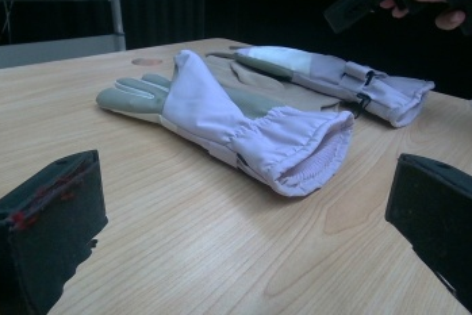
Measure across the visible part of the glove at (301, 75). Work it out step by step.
Physical size: about 23.4 cm
Opposite edges: (236, 58), (421, 106)
Size in the image = sqrt((421 - 236)^2 + (106 - 58)^2) = 191 px
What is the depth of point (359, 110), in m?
0.334
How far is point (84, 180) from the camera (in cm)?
7.8
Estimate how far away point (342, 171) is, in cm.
23.5
